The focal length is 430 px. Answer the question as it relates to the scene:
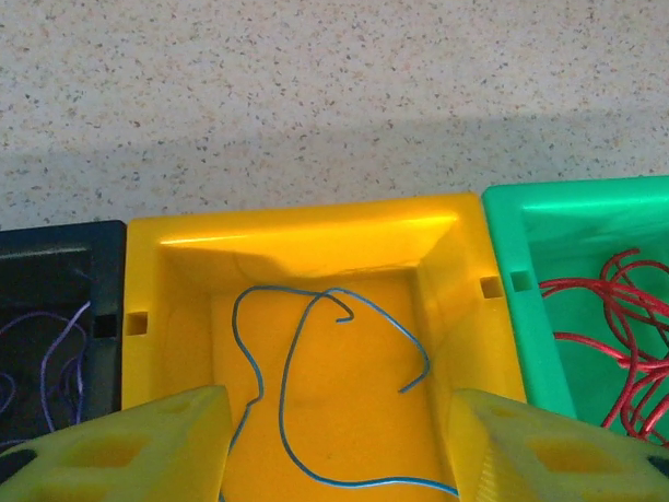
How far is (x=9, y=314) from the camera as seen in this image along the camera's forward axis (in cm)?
19.2

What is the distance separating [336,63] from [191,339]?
0.604 ft

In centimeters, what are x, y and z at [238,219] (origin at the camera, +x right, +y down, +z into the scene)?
(-3.1, -1.0, 13.9)

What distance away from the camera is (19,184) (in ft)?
0.730

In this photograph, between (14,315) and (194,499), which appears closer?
(194,499)

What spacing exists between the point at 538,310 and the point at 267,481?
5.24 inches

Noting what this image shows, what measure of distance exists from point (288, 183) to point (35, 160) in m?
0.137

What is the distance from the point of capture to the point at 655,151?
253 mm

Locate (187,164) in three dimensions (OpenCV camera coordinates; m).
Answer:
(-0.080, -0.047, 0.232)

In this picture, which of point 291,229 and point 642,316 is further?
point 642,316

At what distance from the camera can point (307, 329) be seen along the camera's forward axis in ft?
0.670

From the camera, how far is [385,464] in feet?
0.616

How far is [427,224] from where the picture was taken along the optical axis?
147mm

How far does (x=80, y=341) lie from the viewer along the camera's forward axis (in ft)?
0.642

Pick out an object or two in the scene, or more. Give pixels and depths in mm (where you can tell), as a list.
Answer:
- green bin [585, 195]: 150 mm
- black bin [49, 238]: 134 mm
- blue cable [282, 398]
- yellow bin [300, 221]: 141 mm

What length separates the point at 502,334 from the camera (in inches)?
5.27

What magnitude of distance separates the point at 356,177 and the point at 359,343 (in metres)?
0.091

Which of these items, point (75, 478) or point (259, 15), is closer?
point (75, 478)
